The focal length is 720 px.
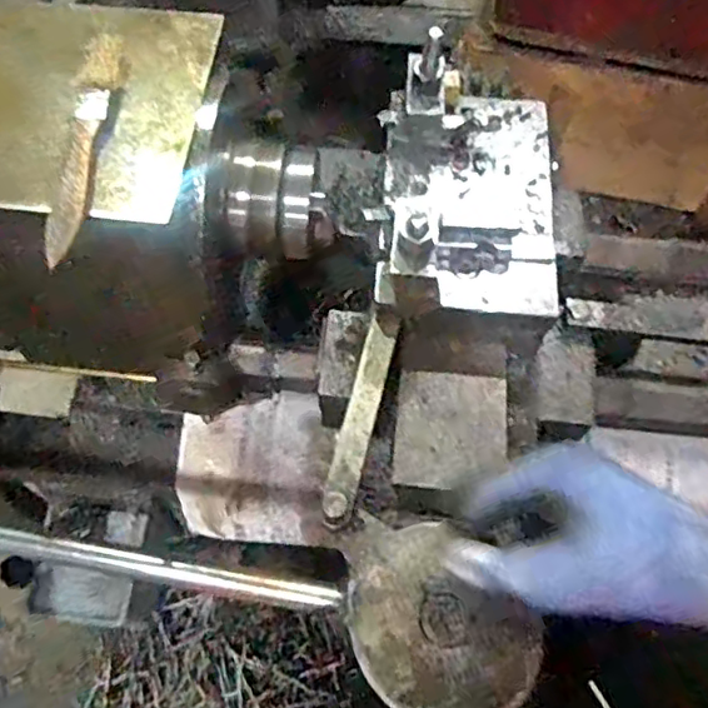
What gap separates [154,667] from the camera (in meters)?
1.14

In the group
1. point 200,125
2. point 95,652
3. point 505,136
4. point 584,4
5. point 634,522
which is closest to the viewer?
point 634,522

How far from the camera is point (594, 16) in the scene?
1.844 ft

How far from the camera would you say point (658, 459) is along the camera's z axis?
1.861 ft

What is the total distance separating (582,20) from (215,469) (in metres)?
0.47

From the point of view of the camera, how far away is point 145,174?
36.3cm

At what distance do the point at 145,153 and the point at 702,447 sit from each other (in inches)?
18.04

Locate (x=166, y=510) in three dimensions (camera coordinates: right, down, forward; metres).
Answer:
(-0.168, 0.139, 0.648)

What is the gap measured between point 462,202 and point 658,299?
0.19m

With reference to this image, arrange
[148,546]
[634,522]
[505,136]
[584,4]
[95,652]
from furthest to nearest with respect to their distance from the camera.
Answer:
1. [95,652]
2. [148,546]
3. [584,4]
4. [505,136]
5. [634,522]

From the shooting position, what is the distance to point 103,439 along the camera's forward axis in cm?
62.5

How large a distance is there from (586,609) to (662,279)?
1.049 ft

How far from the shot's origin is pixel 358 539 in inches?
16.37

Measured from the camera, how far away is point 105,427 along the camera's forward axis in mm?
626

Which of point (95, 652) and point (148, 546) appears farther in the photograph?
point (95, 652)

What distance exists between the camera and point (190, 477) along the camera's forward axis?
597 millimetres

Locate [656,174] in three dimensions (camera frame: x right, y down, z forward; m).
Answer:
(0.280, -0.168, 0.677)

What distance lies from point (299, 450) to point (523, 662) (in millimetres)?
247

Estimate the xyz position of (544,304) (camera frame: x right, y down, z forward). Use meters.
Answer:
(0.117, -0.031, 0.450)

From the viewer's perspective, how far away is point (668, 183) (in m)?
0.68

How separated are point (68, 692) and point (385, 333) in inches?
39.30

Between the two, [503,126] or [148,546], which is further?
[148,546]

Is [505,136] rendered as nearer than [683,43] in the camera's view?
Yes
